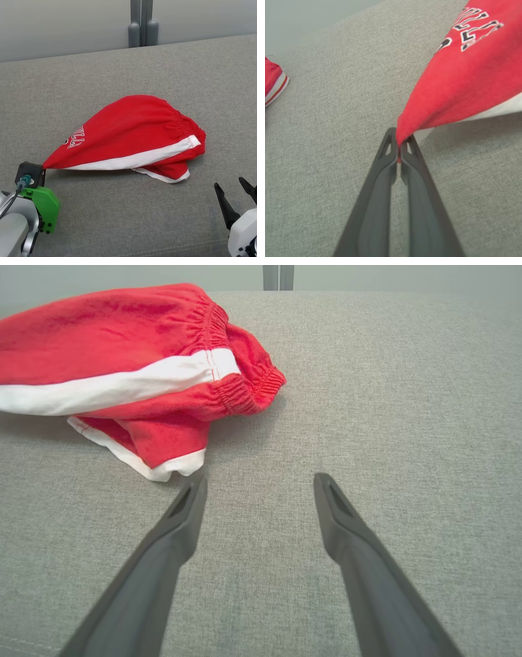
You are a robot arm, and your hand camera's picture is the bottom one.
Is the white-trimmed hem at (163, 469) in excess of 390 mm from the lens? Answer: Nope.
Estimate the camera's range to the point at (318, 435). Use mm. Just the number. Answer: 211
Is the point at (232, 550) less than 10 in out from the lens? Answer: Yep.
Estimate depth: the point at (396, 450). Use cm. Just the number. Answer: 20.4
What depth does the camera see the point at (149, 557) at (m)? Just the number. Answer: 0.067
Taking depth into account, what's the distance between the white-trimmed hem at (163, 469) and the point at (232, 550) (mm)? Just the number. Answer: 69
